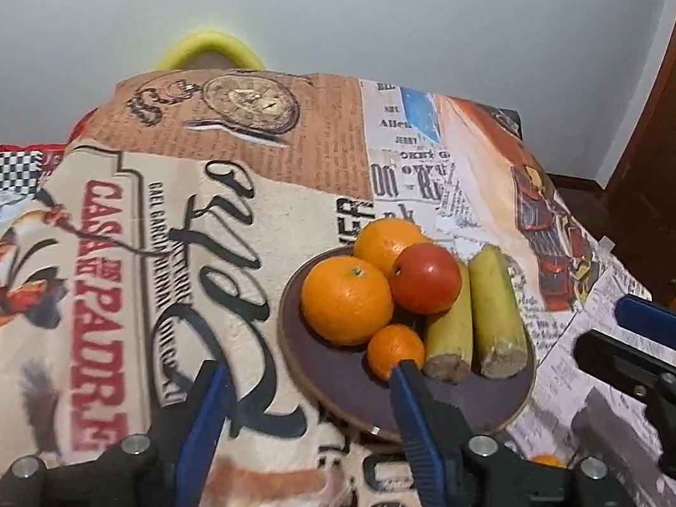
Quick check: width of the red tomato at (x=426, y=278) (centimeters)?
Around 4.6 centimeters, I'd say.
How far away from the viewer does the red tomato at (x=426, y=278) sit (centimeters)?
The camera is 23.6 centimeters from the red tomato at (x=426, y=278).
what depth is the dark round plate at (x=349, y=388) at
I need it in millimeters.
Approximately 231 millimeters.
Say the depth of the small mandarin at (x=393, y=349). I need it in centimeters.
I'd say 23.1 centimeters.
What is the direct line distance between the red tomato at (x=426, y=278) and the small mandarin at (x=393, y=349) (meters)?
0.048 meters or so.
